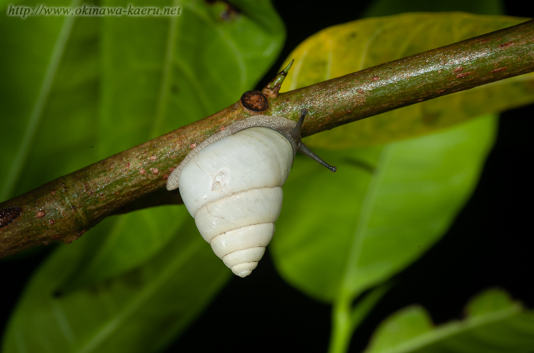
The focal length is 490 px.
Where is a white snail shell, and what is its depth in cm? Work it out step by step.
Pixel: (239, 186)
Edges: (221, 258), (256, 116)
Size in pixels = sqrt((256 - 221)^2 + (258 - 116)^2) = 146 px
Physical size ≈ 2.5 cm
Distance = focal length * physical size / size in pixels = 490 * 2.5 / 146 = 8.4 cm
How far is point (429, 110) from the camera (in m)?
0.10
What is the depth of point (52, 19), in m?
0.10
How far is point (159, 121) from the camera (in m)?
0.11
